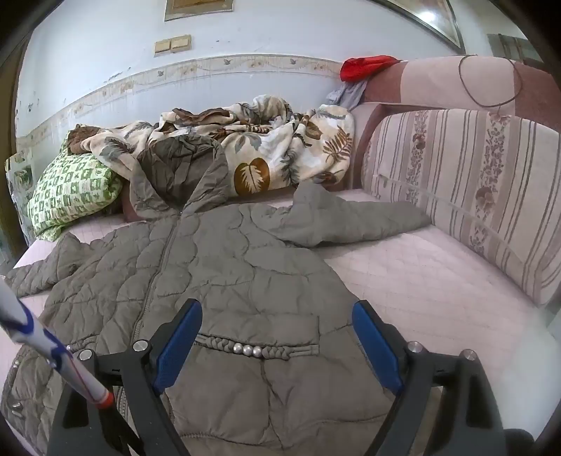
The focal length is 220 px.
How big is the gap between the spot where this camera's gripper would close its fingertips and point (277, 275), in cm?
15.6

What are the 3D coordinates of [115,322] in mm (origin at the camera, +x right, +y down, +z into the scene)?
(-207, 102, 204)

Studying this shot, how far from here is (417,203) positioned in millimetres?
522

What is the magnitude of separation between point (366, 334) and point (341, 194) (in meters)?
0.68

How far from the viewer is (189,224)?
1.534ft

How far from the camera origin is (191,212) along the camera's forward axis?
507 millimetres

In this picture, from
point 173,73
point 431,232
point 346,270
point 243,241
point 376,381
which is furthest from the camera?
point 173,73

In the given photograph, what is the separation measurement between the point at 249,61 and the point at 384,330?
1058mm

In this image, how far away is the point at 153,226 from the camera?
0.47 meters

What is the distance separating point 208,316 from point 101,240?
0.43m

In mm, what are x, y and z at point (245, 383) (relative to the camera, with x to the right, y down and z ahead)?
(-27, 120, 156)

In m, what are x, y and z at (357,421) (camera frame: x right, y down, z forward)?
(0.062, 0.136, 0.114)

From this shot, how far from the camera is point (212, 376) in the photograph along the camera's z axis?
158 millimetres

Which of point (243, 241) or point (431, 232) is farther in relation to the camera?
point (431, 232)

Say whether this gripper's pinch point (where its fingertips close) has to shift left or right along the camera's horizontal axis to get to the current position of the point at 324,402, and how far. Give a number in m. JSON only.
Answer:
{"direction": "right", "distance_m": 0.036}

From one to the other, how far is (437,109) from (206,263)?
0.71 m

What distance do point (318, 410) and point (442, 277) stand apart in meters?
0.32

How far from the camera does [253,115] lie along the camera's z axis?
713mm

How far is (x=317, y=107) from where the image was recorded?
861 mm

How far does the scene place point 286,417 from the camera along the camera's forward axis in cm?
13.0

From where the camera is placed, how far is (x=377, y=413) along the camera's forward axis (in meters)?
0.12

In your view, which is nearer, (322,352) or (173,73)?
(322,352)

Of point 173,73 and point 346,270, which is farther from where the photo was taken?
point 173,73

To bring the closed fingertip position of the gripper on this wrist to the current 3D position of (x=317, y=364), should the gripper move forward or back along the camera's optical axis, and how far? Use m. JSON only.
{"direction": "forward", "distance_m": 0.039}

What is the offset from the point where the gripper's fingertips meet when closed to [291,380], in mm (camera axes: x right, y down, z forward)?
(11, 82, 30)

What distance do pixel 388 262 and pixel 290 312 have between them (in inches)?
8.89

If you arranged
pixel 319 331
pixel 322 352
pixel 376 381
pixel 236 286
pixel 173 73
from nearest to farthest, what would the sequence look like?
pixel 376 381 → pixel 322 352 → pixel 319 331 → pixel 236 286 → pixel 173 73
